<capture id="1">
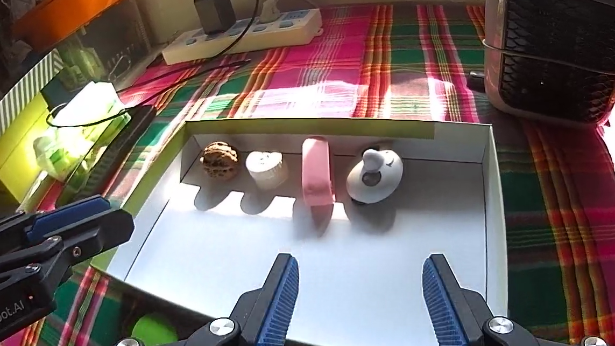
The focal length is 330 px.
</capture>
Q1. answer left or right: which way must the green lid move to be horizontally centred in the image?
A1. right

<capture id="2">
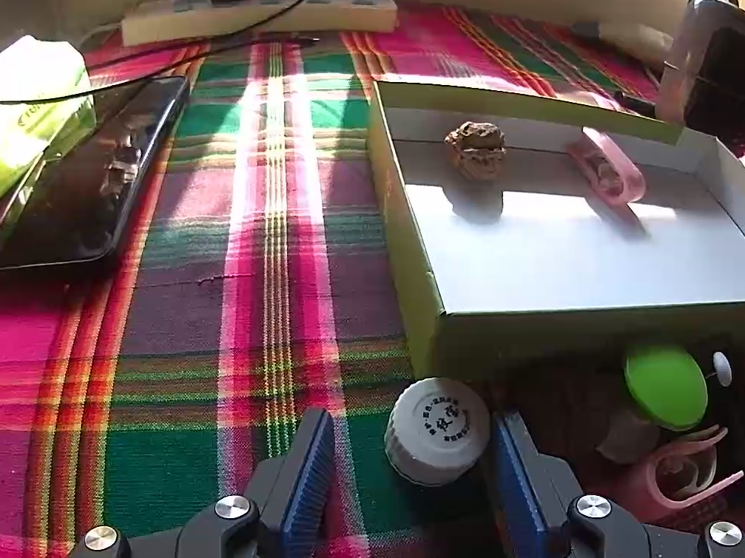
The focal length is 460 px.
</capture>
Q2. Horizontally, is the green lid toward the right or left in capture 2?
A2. right

